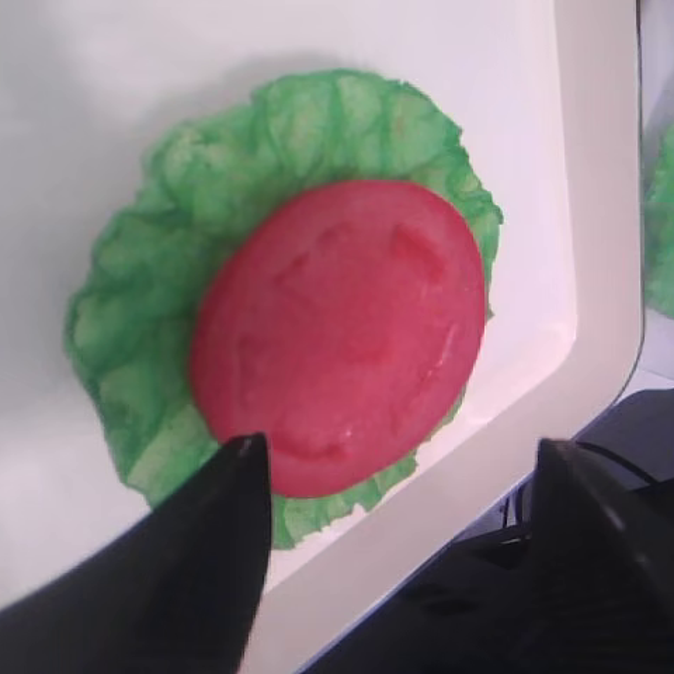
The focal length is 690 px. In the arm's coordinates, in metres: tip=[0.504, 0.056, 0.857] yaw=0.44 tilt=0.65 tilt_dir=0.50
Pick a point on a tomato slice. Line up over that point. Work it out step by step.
Tomato slice: at (341, 334)
Spot straight below the gripper: (277, 375)
Error right in the picture ≈ 0.017 m
Error up in the picture ≈ 0.006 m
Picture right, in the arm's axes = (cos(yaw), sin(yaw)) = (cos(0.44), sin(0.44)) = (0.905, 0.426)
Picture up, in the arm's axes = (-sin(yaw), cos(yaw)) = (-0.426, 0.905)
Move = error right · picture right + error up · picture up = 0.017 · (0.905, 0.426) + 0.006 · (-0.426, 0.905) = (0.013, 0.013) m
Target = tip + move = (0.504, 0.056) + (0.013, 0.013) = (0.517, 0.069) m
Length of the move = √(0.013² + 0.013²) = 0.018 m
Lined up to begin with (within 0.02 m)? 0.018 < 0.02, so yes
